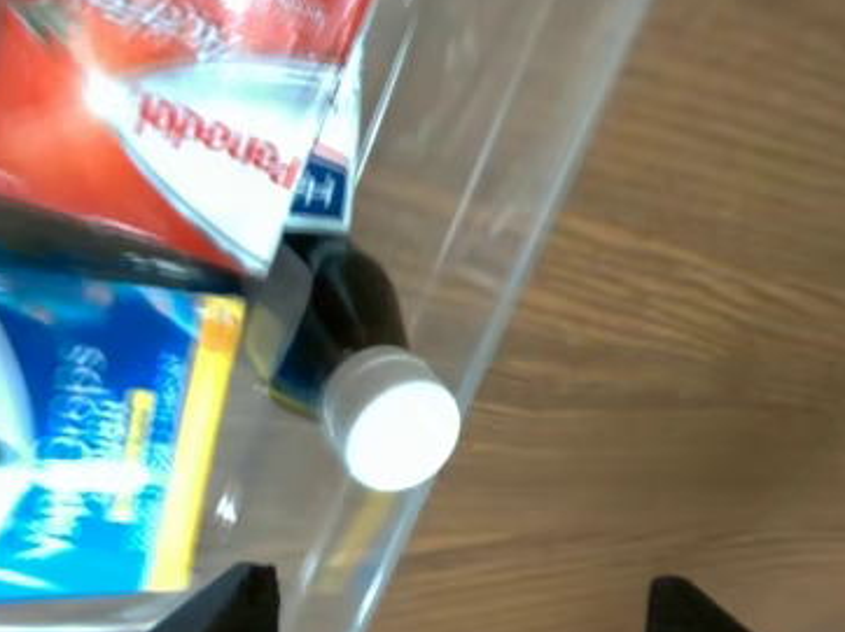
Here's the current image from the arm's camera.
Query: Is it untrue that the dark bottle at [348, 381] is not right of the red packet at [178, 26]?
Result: Yes.
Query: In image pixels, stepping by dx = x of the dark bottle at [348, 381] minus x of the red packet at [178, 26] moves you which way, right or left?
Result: Right.
